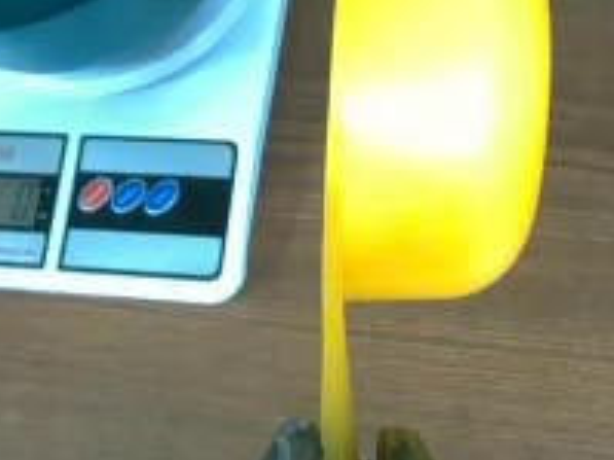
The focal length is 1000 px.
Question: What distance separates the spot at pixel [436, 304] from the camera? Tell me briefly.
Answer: Around 15.1 inches.

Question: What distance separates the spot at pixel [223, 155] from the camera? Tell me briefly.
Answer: Around 15.8 inches.

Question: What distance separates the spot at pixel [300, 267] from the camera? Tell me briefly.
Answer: Around 15.8 inches.

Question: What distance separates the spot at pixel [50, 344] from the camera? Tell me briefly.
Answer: Around 16.3 inches.

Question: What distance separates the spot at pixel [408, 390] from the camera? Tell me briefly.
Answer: Around 14.8 inches.

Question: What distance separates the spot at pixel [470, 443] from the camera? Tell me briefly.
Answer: Around 14.3 inches.

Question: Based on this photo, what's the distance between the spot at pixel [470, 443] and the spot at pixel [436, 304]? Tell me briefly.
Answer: Looks like 2.0 inches.

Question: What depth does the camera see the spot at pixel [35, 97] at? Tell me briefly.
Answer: The camera is 16.8 inches from the spot at pixel [35, 97].

